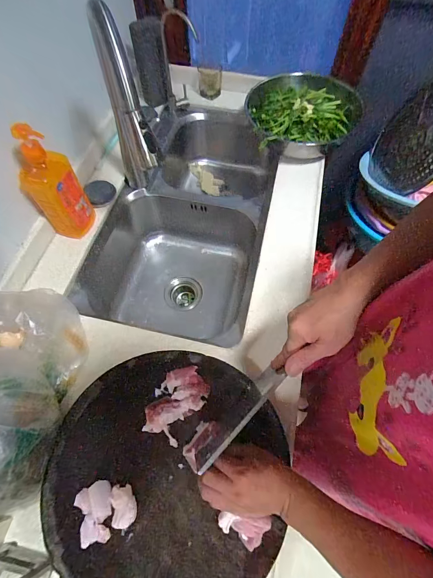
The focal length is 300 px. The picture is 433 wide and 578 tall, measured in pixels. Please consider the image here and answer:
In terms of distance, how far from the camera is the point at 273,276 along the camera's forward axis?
2.189 ft

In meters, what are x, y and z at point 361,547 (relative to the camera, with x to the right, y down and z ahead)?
(0.159, 0.284, 0.330)

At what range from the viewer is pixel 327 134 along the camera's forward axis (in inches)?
31.06

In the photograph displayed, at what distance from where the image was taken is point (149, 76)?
91.4cm

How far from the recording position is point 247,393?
1.643 ft

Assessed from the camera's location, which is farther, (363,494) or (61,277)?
(61,277)

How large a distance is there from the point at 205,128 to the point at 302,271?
0.66m

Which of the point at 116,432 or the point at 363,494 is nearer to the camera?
the point at 363,494

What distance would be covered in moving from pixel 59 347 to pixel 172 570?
15.36 inches

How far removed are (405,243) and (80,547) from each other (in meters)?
0.58

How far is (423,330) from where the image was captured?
26.9cm

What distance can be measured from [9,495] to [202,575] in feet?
0.92

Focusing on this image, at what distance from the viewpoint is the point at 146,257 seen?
933 millimetres

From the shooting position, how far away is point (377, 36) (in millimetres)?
765

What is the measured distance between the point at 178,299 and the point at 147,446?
20.24 inches

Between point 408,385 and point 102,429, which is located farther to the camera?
point 102,429

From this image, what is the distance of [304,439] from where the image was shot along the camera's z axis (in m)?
0.55

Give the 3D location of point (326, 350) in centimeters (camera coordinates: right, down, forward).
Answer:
(13.8, 7.8, 37.7)

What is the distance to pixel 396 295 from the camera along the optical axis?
343 mm

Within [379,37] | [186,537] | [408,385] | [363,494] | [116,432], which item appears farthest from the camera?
[379,37]

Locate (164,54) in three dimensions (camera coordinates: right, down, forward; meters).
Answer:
(-0.158, -0.716, 0.919)

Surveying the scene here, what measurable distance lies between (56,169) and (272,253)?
0.49m

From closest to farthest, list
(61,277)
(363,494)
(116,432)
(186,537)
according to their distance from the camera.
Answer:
(363,494), (186,537), (116,432), (61,277)
